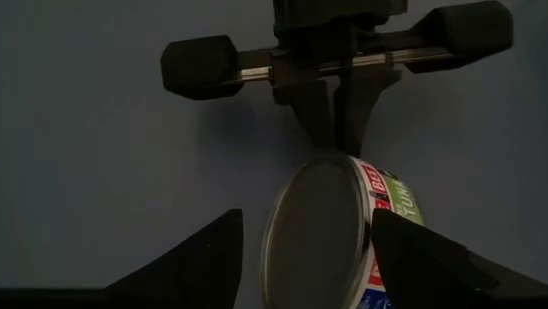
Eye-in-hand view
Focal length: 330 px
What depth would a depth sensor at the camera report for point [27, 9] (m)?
around 0.297 meters
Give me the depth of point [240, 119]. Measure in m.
around 0.235 meters
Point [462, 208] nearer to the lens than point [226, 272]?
nope
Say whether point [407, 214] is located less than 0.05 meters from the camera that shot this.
nope
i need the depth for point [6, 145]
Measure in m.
around 0.230 meters
